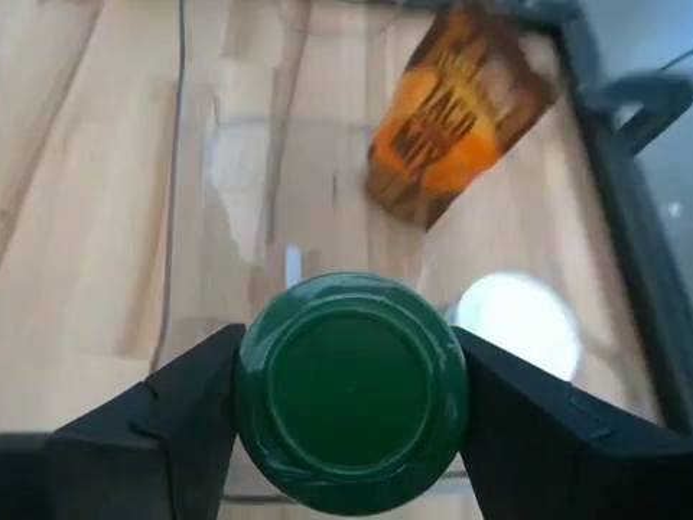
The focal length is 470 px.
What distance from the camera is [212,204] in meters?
0.280

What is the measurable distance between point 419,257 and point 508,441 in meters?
0.223

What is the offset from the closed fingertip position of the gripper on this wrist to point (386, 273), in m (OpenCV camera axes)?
(0.022, -0.011, 0.177)

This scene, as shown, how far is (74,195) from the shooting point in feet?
0.855

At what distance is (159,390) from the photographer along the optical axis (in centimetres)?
7.0

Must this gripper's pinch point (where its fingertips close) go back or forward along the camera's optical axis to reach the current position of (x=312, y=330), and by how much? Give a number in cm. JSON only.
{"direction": "back", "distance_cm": 2.3}

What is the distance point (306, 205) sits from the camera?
29.5cm

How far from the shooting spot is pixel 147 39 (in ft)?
1.078

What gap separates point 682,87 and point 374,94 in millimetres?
243

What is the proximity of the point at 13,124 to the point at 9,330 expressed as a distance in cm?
13.5

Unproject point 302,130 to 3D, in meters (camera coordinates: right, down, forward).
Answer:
(-0.031, -0.089, 0.322)

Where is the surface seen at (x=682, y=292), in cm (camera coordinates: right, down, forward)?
(21.0, 2.1, 31.1)

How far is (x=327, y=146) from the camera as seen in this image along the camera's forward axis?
0.321 meters

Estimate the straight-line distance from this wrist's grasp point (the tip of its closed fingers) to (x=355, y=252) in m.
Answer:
0.181

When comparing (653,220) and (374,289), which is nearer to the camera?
(374,289)

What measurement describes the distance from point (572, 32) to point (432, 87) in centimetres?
26.1

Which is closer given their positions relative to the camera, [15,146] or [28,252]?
[28,252]

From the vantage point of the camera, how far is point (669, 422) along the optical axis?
286 mm

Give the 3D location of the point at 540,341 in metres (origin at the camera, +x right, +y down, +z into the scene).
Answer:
(0.064, 0.027, 0.161)

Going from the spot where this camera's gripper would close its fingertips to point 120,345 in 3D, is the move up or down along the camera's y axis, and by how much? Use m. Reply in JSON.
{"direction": "down", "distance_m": 0.025}

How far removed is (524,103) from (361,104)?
0.157 meters

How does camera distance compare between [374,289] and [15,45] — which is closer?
[374,289]

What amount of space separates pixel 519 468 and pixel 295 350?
0.041 metres

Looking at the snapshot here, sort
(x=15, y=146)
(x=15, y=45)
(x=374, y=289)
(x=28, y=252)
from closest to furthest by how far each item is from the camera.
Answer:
(x=374, y=289) < (x=28, y=252) < (x=15, y=146) < (x=15, y=45)

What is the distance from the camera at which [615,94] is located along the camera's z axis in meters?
0.380

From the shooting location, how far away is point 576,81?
0.403m

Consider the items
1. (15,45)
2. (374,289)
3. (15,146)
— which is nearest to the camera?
(374,289)
